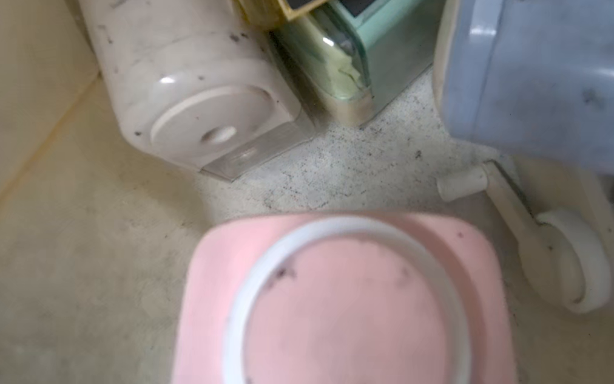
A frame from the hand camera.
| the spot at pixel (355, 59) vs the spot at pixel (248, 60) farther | the spot at pixel (355, 59) |
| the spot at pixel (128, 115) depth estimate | 10.8 cm |
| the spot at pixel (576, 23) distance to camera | 8.4 cm |
